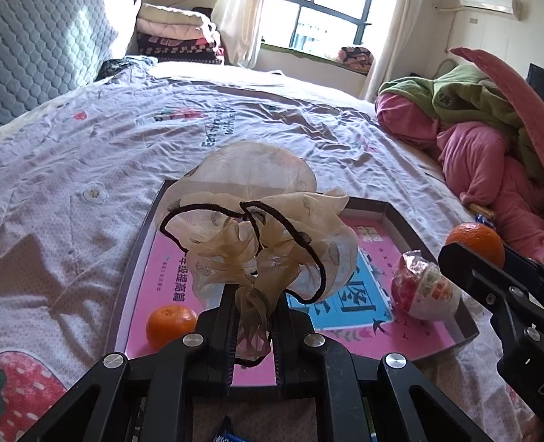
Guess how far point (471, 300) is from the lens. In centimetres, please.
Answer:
26.7 centimetres.
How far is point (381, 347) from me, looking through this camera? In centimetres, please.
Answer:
18.9 centimetres.
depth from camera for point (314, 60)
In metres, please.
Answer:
2.433 metres.
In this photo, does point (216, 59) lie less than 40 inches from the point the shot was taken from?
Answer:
No.
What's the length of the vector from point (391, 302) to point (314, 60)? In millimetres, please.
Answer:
2866 millimetres.
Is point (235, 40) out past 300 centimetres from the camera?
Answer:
No.
